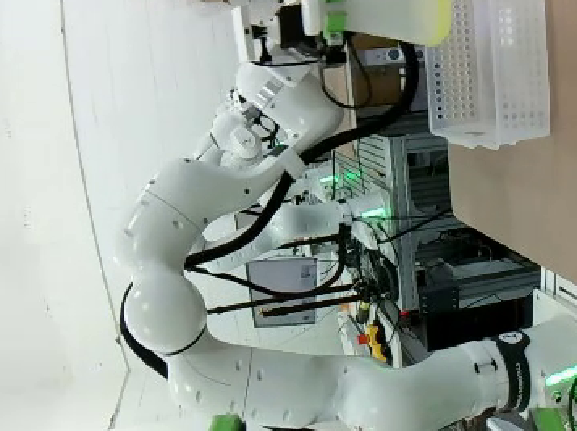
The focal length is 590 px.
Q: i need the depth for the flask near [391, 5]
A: Around 2.2 feet.
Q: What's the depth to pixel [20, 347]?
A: Pixel [20, 347] sits about 14.5 feet away.
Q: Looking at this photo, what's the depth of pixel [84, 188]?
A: It's 14.6 feet away.
